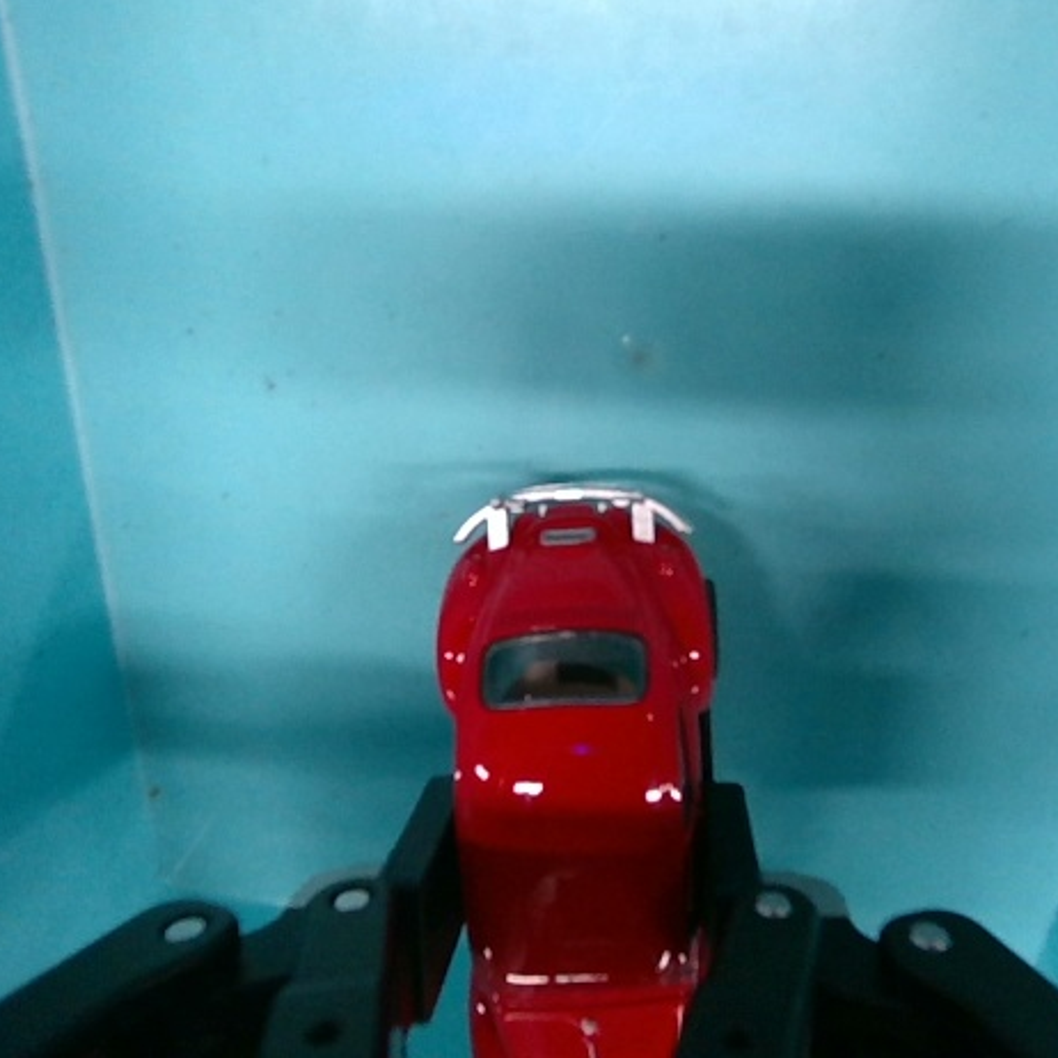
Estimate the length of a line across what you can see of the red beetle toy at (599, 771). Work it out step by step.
Real size ≈ 3.9 cm
Edges: (456, 771), (708, 771)
Apparent size = 708 - 456 = 252 px
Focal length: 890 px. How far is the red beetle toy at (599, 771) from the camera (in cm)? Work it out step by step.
Distance = focal length × real size / apparent size = 890 × 3.9 / 252 = 13.8 cm
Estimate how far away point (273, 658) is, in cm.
19.3
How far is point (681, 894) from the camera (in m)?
0.13
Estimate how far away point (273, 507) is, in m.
0.18
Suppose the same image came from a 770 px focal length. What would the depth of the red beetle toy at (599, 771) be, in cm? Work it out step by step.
Distance = focal length × real size / apparent size = 770 × 3.9 / 252 = 11.9 cm
